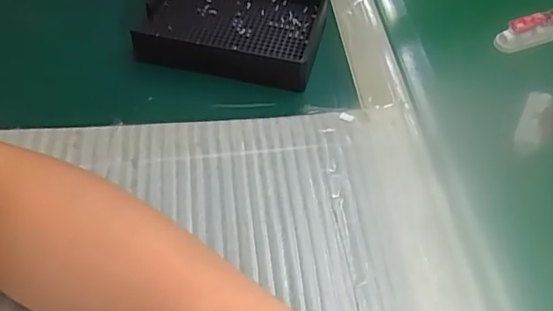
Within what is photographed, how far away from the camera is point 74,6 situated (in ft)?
1.685

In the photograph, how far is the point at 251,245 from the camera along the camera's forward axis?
1.089 ft

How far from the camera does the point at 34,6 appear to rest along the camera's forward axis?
52.0cm

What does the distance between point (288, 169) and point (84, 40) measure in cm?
28.4

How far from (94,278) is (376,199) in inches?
7.11

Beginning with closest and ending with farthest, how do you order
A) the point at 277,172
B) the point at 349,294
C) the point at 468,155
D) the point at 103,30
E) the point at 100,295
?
the point at 100,295, the point at 349,294, the point at 277,172, the point at 103,30, the point at 468,155

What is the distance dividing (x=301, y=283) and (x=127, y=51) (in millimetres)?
330

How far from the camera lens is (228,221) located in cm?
34.1

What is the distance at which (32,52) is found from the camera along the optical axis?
21.73 inches

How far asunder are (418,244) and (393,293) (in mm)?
36

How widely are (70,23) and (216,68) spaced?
0.618 feet

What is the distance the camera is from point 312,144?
382 mm

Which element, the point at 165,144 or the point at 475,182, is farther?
the point at 475,182

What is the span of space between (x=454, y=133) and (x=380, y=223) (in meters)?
0.300

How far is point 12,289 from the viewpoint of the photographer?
0.938 ft

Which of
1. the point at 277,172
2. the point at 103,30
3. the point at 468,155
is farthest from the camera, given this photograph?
the point at 468,155

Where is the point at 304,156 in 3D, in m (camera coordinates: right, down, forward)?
(0.020, 0.001, 0.376)

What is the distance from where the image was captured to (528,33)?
0.452m

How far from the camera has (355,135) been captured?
0.389 m

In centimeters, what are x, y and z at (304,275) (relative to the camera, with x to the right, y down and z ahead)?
(1.7, 7.2, 31.6)

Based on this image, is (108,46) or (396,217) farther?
(108,46)

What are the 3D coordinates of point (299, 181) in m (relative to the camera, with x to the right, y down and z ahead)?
(0.016, 0.018, 0.360)

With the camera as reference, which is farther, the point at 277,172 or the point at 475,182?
the point at 475,182
